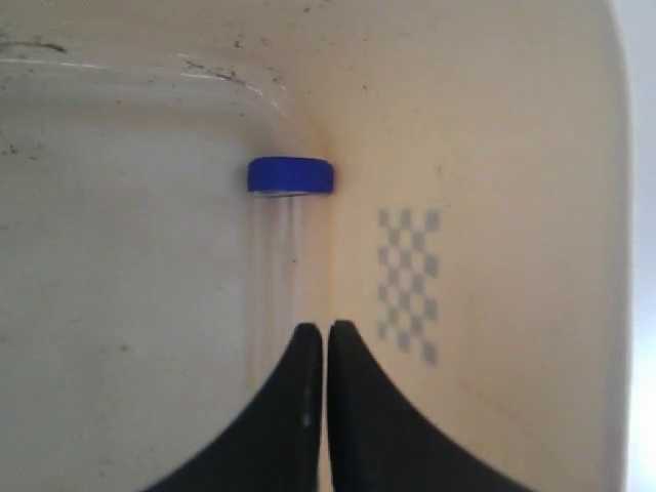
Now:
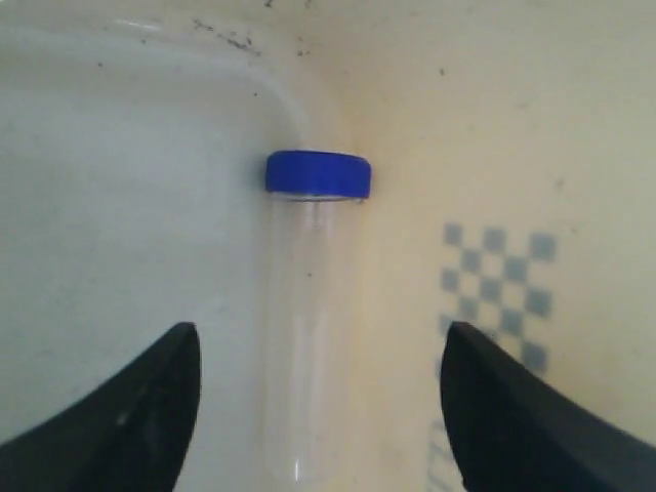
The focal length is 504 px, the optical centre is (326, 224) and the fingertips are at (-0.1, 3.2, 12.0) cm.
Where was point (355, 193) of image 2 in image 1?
[316, 189]
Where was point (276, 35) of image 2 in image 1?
[253, 67]
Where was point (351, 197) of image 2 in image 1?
[313, 192]
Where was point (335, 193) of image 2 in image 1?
[301, 189]
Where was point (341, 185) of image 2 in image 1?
[305, 182]
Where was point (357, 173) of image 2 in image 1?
[318, 173]
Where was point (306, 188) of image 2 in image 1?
[279, 187]
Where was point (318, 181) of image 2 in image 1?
[288, 181]
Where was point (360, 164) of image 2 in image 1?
[321, 165]
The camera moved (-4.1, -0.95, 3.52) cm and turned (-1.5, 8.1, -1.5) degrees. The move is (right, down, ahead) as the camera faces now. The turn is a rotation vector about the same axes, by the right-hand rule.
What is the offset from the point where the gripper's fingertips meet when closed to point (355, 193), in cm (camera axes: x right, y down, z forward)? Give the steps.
In image 1: (316, 189)
Lens distortion: small
Without the rotation = (316, 189) rotated by (1.5, -8.1, 1.5) degrees = (245, 174)
Parallax in x = 245 - 355 = -110 px
Pixels from centre = 245 - 326 = -81 px
Depth = (focal length * move right - pixels from centre * move ahead) / parallax = (504 * (-4.1) - (-81) * 3.52) / (-110) = (-2066.4 - (-285.12)) / (-110) = -1781.28 / (-110) = 16.2 cm
Right of the camera = (x - centre x) * depth / focal length = (355 - 326) * 16.2 / 504 = 0.9 cm
Down from the camera = (y - centre y) * depth / focal length = (193 - 224) * 16.2 / 504 = -1.0 cm
Offset = (right, down, depth) - fingertips = (0.9, -1.0, 16.2) - (-0.1, 3.2, 12.0) = (1.0, -4.2, 4.2) cm
If I closed now, would that point be between the fingertips? no
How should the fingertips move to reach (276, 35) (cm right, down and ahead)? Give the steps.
In image 1: (253, 67)
Lens distortion: small
Without the rotation = (253, 67) rotated by (1.5, -8.1, 1.5) degrees = (182, 44)
Parallax in x = 182 - 276 = -94 px
Pixels from centre = 182 - 326 = -144 px
Depth = (focal length * move right - pixels from centre * move ahead) / parallax = (504 * (-4.1) - (-144) * 3.52) / (-94) = (-2066.4 - (-506.88)) / (-94) = -1559.52 / (-94) = 16.6 cm
Right of the camera = (x - centre x) * depth / focal length = (276 - 326) * 16.6 / 504 = -1.6 cm
Down from the camera = (y - centre y) * depth / focal length = (35 - 224) * 16.6 / 504 = -6.2 cm
Offset = (right, down, depth) - fingertips = (-1.6, -6.2, 16.6) - (-0.1, 3.2, 12.0) = (-1.5, -9.4, 4.6) cm
If I closed now, would that point be between the fingertips? no
